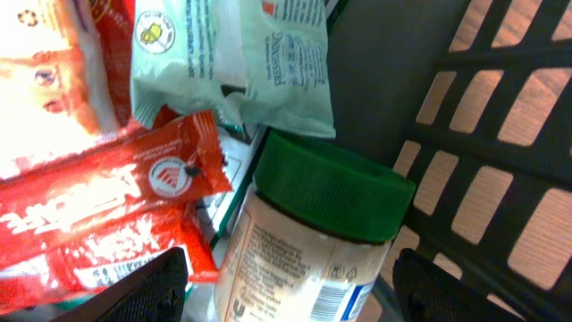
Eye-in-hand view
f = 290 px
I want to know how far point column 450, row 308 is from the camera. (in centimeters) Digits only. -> 6.5
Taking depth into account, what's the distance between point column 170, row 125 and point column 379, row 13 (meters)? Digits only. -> 0.118
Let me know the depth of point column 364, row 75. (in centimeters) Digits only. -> 15.5
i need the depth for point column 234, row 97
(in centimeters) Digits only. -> 11.3
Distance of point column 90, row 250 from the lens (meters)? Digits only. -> 0.128
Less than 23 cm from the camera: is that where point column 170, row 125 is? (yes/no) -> Yes.
